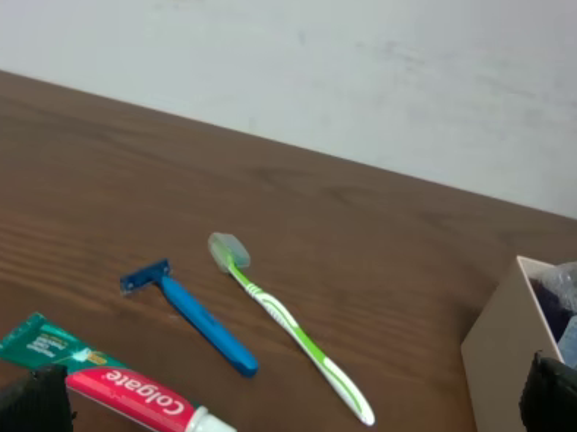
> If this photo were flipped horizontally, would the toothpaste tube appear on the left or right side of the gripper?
Right.
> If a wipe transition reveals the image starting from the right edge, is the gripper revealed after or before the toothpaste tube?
Before.
